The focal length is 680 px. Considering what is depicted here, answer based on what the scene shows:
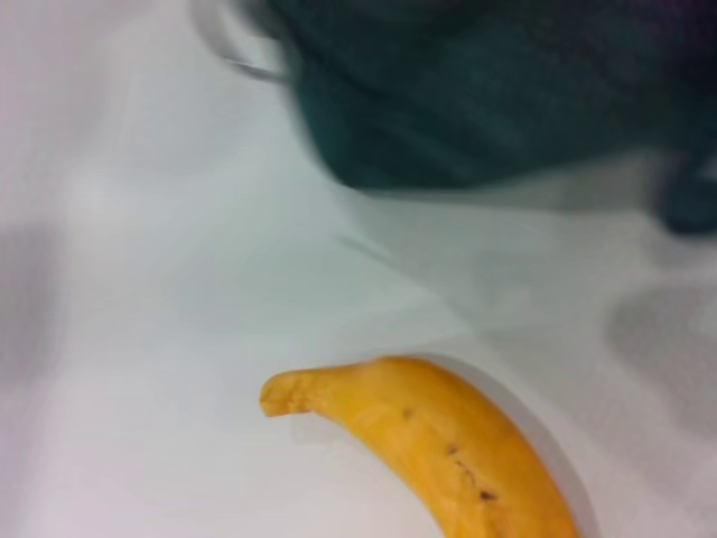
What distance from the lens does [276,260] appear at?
25.8 cm

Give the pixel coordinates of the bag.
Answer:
(503, 101)

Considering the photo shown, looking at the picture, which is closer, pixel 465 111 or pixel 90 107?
pixel 465 111

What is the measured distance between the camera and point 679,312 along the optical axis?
0.226 m

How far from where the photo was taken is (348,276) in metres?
0.251

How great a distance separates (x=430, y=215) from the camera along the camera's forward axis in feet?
0.823

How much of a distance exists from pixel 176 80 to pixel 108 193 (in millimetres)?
55

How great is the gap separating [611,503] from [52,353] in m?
0.204

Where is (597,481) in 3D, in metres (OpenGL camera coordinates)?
(0.073, -0.066, -0.215)

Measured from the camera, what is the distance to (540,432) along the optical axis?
8.75 inches

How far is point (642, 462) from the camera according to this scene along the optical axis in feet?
0.704

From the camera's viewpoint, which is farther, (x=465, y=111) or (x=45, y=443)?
(x=45, y=443)

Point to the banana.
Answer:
(448, 447)

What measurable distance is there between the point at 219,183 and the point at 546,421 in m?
0.152

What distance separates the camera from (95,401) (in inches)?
9.88

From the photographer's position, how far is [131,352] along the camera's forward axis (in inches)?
10.04

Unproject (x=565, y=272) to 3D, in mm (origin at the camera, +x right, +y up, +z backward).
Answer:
(69, 0, -236)

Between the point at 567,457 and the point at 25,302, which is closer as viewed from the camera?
the point at 567,457

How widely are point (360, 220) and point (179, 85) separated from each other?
3.89 inches
